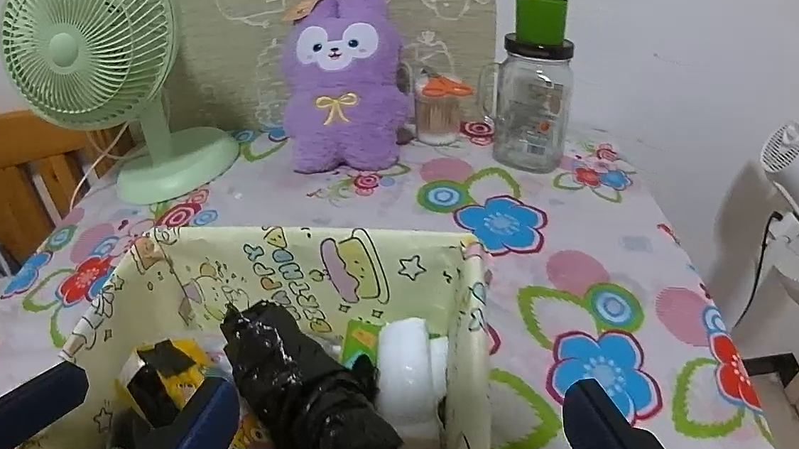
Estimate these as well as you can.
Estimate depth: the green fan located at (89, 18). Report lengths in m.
0.273 meters
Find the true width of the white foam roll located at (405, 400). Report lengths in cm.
2.5 centimeters
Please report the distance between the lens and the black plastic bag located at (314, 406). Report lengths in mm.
160 millimeters
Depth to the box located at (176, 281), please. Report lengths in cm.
24.8 centimeters
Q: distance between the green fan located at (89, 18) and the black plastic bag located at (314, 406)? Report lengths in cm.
38.6 centimeters
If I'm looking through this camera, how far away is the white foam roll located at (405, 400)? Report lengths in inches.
7.3 inches
